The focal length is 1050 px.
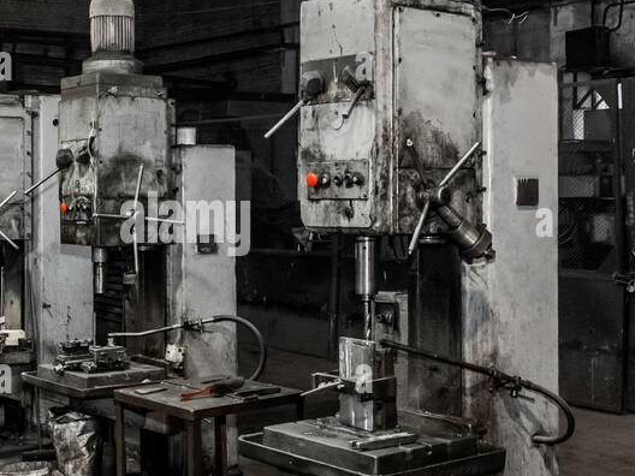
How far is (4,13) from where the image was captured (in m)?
14.4

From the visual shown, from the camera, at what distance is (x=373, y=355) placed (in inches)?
129

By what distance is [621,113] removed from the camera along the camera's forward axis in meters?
7.49

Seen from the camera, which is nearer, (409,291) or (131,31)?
(409,291)

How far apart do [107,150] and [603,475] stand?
3.24 m

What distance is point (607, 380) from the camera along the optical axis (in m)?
7.64

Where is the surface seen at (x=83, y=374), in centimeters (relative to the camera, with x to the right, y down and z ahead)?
(-105, 61, 459)

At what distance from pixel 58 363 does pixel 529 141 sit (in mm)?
2384

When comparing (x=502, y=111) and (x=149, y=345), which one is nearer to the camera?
(x=502, y=111)

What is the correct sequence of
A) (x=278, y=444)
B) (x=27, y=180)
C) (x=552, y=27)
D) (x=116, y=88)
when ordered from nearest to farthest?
1. (x=278, y=444)
2. (x=116, y=88)
3. (x=27, y=180)
4. (x=552, y=27)

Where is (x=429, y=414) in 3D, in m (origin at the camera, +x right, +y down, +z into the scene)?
(0.38, 0.61, 3.65)

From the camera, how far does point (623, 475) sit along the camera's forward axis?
5932 mm

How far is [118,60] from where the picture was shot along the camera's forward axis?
16.4 feet

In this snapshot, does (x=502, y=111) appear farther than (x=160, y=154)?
No

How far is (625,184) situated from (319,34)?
4.48m

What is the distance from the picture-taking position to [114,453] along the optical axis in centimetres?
475

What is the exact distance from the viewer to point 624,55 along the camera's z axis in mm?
9433

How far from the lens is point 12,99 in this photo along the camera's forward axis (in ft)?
19.9

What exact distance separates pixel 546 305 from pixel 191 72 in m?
10.8

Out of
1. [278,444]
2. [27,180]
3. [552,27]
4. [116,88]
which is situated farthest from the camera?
[552,27]

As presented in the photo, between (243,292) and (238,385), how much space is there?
6.76m

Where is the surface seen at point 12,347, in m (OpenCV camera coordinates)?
(-1.75, 0.63, 5.84)

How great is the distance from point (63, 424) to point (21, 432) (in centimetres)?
165
